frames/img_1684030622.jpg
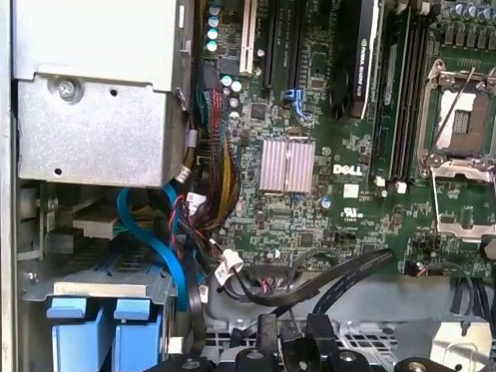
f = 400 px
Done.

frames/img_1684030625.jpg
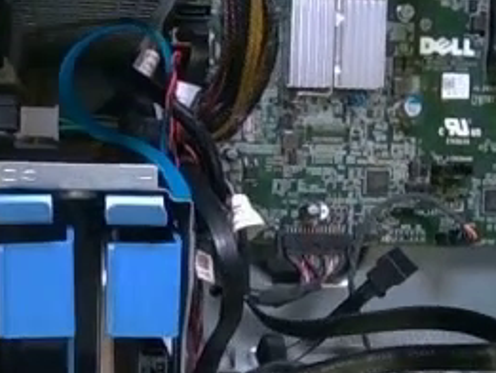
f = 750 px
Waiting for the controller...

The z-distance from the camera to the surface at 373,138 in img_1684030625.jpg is 363 mm.
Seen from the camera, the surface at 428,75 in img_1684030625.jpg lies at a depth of 368 mm.
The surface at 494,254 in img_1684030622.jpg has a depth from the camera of 358 mm.
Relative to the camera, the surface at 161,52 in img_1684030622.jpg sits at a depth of 175 mm.
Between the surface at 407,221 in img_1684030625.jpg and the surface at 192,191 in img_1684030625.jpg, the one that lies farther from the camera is the surface at 407,221 in img_1684030625.jpg.
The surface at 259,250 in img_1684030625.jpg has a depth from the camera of 354 mm.
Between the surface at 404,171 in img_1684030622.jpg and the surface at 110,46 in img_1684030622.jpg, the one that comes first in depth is the surface at 110,46 in img_1684030622.jpg.
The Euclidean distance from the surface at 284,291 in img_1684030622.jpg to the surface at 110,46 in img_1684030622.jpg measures 243 mm.
